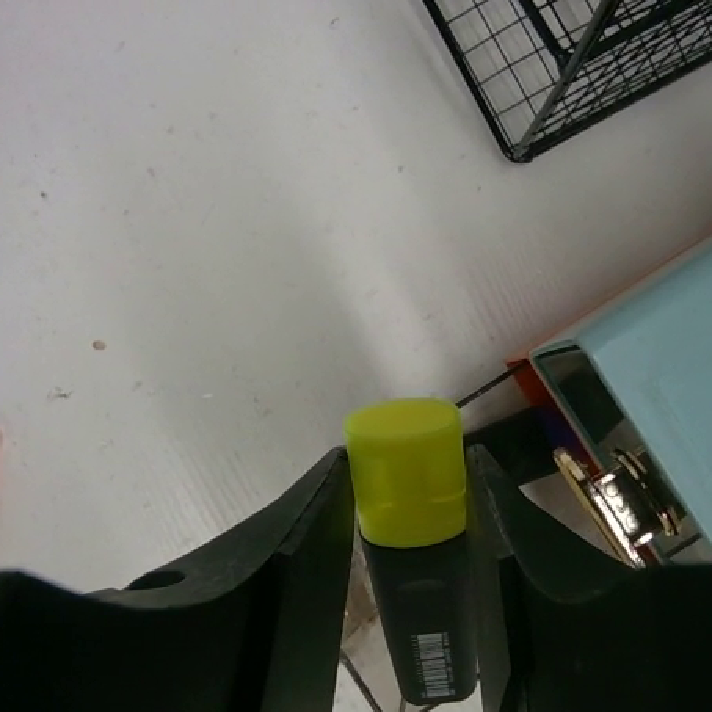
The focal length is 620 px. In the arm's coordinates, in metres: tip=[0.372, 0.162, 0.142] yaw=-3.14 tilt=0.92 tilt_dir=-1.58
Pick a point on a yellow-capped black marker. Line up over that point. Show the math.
Yellow-capped black marker: pixel (413, 532)
Where the gripper would land: (411, 461)
Gap right in the picture ≈ 0.001 m
Gap up in the picture ≈ -0.016 m
Picture right, in the arm's axes = (cos(yaw), sin(yaw)) = (cos(-3.14), sin(-3.14)) = (-1.000, -0.002)
Picture up, in the arm's axes = (-sin(yaw), cos(yaw)) = (0.002, -1.000)
Move = gap right × picture right + gap up × picture up = 0.001 × (-1.000, -0.002) + (-0.016) × (0.002, -1.000) = (-0.001, 0.016) m
New position = tip + move = (0.372, 0.162) + (-0.001, 0.016) = (0.371, 0.178) m
Length of the move = √((-0.001)² + 0.016²) = 0.016 m
Lined up to begin with (within 0.02 m)? 0.016 < 0.02, so yes
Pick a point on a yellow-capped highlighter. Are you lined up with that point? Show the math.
Yellow-capped highlighter: pixel (417, 629)
Where the gripper would land: (411, 461)
Gap right in the picture ≈ 0.001 m
Gap up in the picture ≈ -0.042 m
Picture right, in the arm's axes = (cos(yaw), sin(yaw)) = (cos(-3.14), sin(-3.14)) = (-1.000, -0.002)
Picture up, in the arm's axes = (-sin(yaw), cos(yaw)) = (0.002, -1.000)
Move = gap right × picture right + gap up × picture up = 0.001 × (-1.000, -0.002) + (-0.042) × (0.002, -1.000) = (-0.001, 0.042) m
New position = tip + move = (0.372, 0.162) + (-0.001, 0.042) = (0.371, 0.204) m
Length of the move = √((-0.001)² + 0.042²) = 0.042 m
Lined up (within 0.02 m)? 0.042 ≥ 0.02, so no
